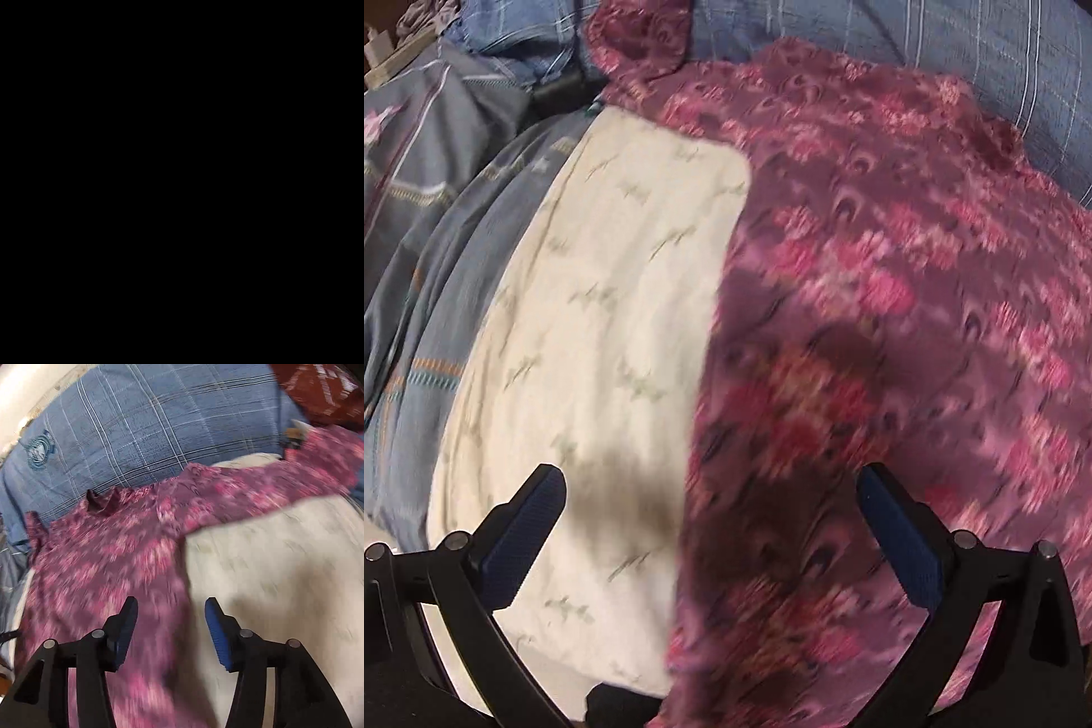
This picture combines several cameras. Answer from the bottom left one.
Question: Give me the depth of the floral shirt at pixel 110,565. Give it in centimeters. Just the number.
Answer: 24.6

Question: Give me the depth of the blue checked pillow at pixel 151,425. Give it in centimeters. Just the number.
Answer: 27.6

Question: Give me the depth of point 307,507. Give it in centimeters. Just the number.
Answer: 18.9

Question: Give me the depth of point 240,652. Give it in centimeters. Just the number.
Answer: 6.6

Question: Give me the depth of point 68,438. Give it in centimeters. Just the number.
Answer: 29.0

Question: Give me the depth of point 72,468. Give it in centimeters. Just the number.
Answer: 34.1

